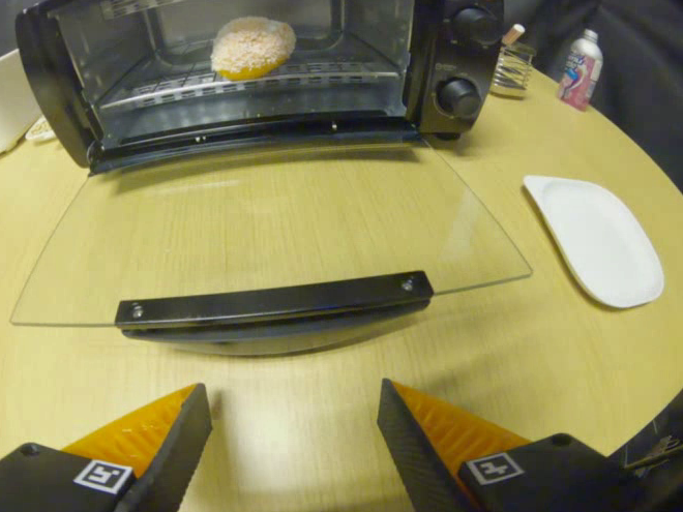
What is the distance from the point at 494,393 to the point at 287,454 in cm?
11.7

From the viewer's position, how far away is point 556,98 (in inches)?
17.99

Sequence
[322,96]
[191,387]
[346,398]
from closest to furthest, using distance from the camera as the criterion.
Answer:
[191,387], [346,398], [322,96]

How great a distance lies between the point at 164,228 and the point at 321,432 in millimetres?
180

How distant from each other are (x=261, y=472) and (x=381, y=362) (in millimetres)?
90

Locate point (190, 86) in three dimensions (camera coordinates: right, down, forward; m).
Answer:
(-0.106, -0.146, 0.204)

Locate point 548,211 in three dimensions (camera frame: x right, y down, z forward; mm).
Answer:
(172, -41, 239)

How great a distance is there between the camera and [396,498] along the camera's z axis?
12.4cm

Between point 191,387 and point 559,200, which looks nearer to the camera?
point 191,387

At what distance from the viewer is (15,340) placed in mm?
146

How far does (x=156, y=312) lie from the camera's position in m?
0.126

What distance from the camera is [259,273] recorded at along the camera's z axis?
0.647 ft

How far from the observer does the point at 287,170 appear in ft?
0.820

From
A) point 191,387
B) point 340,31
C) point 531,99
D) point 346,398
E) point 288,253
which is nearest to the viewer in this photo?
point 191,387

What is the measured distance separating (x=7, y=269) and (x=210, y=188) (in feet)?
0.650

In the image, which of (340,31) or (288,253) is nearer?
(288,253)

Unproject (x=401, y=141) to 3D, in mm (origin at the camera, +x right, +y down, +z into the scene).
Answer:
(49, -103, 251)

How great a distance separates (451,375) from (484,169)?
0.210 m

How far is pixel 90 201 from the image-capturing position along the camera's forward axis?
22.1 cm

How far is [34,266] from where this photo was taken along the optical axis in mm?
182

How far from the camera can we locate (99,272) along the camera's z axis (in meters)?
0.186

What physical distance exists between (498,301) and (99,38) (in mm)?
366

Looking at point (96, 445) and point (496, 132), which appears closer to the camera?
point (96, 445)
